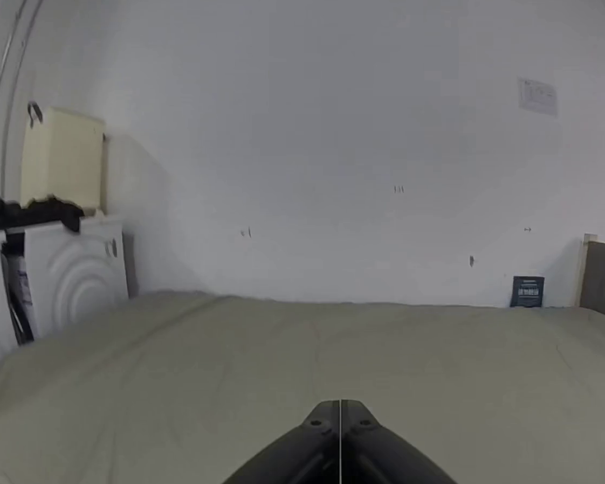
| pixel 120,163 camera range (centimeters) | 143.4 |
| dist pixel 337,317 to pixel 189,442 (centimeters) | 68.1 |
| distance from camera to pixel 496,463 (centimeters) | 32.6 |
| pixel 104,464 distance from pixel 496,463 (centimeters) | 62.4 |
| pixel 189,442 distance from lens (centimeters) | 41.7 |
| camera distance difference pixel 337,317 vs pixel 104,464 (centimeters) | 68.4 |
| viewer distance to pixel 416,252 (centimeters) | 122.1 |
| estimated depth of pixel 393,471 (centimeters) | 5.9 |
